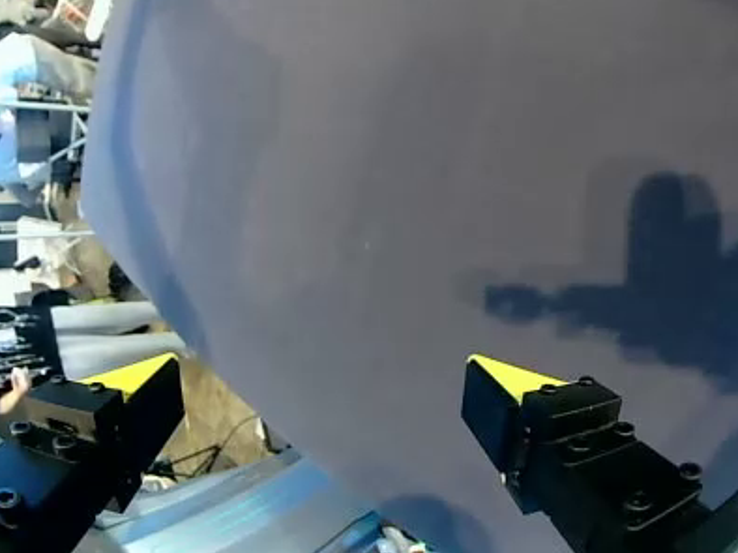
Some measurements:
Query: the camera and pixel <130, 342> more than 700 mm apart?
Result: yes
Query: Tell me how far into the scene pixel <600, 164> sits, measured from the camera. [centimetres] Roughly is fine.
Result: 21
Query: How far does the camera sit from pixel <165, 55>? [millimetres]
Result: 475
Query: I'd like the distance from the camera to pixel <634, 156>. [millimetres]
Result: 195
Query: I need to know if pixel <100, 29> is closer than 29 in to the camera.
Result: no
